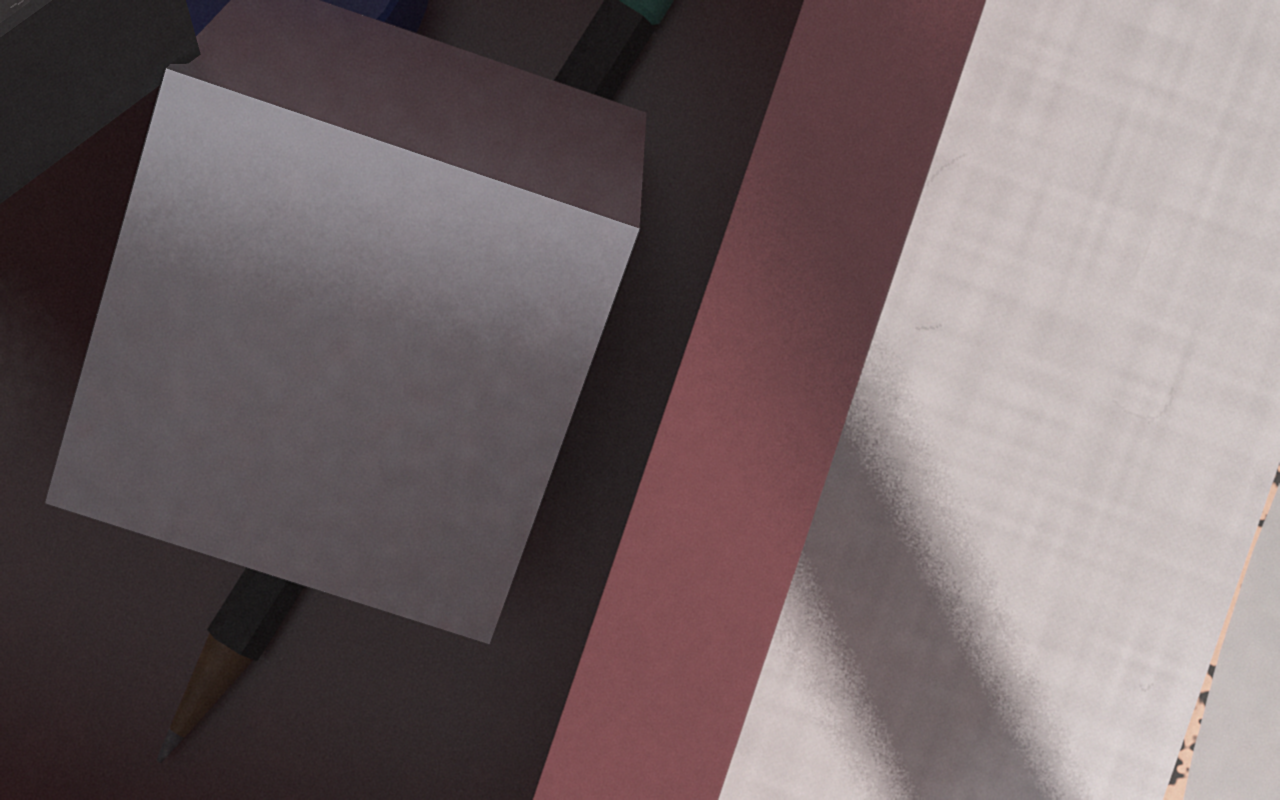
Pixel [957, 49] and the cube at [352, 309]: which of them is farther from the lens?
The cube at [352, 309].
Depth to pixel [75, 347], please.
31.7 centimeters.
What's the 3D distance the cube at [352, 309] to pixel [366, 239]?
0.8 centimeters.
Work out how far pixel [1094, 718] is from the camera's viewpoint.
31.8 centimeters.
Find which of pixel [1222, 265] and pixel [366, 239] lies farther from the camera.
Pixel [1222, 265].
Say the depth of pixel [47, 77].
23.1 centimeters.
